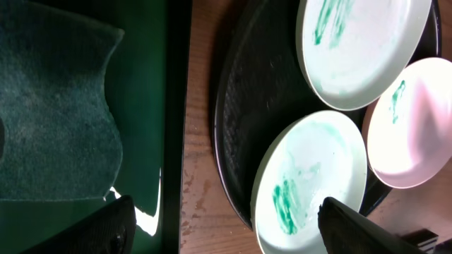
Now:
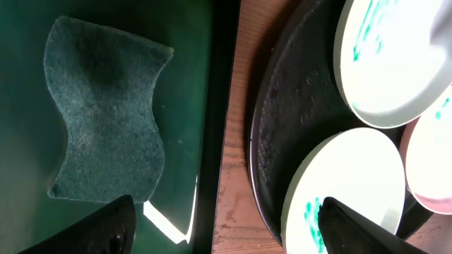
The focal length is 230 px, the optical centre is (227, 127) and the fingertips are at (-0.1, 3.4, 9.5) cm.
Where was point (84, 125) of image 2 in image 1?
[22, 117]
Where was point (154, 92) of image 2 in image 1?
[105, 79]
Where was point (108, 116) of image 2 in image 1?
[51, 105]
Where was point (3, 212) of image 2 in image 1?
out of view
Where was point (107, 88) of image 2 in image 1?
[46, 74]
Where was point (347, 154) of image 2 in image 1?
[312, 136]
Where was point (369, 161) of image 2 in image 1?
[334, 142]
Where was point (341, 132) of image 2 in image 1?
[306, 115]
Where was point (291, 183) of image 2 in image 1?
[259, 169]
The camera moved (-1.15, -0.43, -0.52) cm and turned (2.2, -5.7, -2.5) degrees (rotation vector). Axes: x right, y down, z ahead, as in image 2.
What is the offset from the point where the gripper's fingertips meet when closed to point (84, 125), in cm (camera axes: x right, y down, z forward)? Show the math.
Same point in image 1: (22, 117)
Lens distortion: small
With the camera's turn undone = (22, 117) rotated by (-2.2, 5.7, 2.5) degrees = (60, 119)
Shift in x = 60 - 84 = -24 px
Pixels from centre = 60 - 227 = -167 px
Depth = (focal length * move right - pixels from centre * move ahead) / shift = (230 * (-1.15) - (-167) * (-0.52)) / (-24) = (-264.5 - 86.84) / (-24) = -351.34 / (-24) = 14.6 cm
Right of the camera = (x - centre x) * depth / focal length = (84 - 227) * 14.6 / 230 = -9.1 cm
Down from the camera = (y - centre y) * depth / focal length = (125 - 127) * 14.6 / 230 = -0.1 cm
From the fingertips = (right, down, depth) - fingertips = (-9.1, -0.1, 14.6) - (-0.1, 3.4, 9.5) = (-9.0, -3.5, 5.1) cm
Between the fingers? no
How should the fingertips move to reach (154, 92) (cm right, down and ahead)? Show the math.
Same point in image 1: (105, 79)
Lens distortion: small
With the camera's turn undone = (105, 79) rotated by (-2.2, 5.7, 2.5) degrees = (136, 86)
Shift in x = 136 - 154 = -18 px
Pixels from centre = 136 - 227 = -91 px
Depth = (focal length * move right - pixels from centre * move ahead) / shift = (230 * (-1.15) - (-91) * (-0.52)) / (-18) = (-264.5 - 47.32) / (-18) = -311.82 / (-18) = 17.3 cm
Right of the camera = (x - centre x) * depth / focal length = (154 - 227) * 17.3 / 230 = -5.5 cm
Down from the camera = (y - centre y) * depth / focal length = (92 - 127) * 17.3 / 230 = -2.6 cm
From the fingertips = (right, down, depth) - fingertips = (-5.5, -2.6, 17.3) - (-0.1, 3.4, 9.5) = (-5.4, -6.0, 7.8) cm
Between the fingers? no
